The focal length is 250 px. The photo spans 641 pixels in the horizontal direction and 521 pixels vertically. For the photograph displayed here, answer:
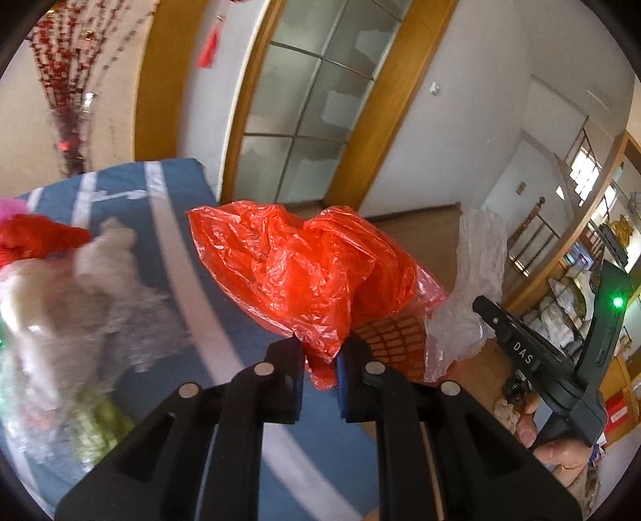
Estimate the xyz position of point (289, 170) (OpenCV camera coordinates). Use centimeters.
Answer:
(-18.7, -58.5, 149.4)

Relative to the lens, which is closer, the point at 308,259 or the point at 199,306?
the point at 308,259

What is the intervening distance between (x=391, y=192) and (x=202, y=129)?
5.013 feet

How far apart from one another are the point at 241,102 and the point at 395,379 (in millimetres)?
918

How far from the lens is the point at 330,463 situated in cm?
14.9

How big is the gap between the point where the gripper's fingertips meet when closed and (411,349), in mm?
353

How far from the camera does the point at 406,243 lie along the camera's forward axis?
1981 millimetres

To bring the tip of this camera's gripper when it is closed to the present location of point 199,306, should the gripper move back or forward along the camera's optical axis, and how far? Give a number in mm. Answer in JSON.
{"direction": "forward", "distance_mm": 83}

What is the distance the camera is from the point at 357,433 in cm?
17.6

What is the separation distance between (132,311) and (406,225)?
2.34 meters

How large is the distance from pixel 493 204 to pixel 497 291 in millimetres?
5119

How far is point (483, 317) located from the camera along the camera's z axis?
0.614ft

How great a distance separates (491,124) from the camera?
2.08m

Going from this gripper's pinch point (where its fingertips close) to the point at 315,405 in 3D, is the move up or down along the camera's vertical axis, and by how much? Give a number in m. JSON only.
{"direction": "down", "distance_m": 0.088}

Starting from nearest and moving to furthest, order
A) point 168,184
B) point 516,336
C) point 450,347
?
point 516,336 → point 450,347 → point 168,184

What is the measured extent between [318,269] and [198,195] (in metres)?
0.32

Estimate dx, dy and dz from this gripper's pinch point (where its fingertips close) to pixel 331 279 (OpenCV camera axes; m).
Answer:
(0.005, -0.028, -0.035)

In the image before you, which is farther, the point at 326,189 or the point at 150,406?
the point at 326,189

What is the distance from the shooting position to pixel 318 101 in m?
1.21

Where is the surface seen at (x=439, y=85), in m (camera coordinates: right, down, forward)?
(0.820, -1.196, 1.199)

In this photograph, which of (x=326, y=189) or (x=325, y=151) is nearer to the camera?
(x=325, y=151)

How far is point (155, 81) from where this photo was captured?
454mm

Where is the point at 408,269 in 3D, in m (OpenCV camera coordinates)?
(0.045, 0.004, 0.120)

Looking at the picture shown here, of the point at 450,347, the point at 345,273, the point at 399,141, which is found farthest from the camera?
the point at 399,141

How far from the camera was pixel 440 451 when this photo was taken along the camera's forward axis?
4.7 centimetres

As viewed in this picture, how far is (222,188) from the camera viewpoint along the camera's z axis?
0.93 metres

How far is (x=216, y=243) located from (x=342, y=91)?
151.8 centimetres
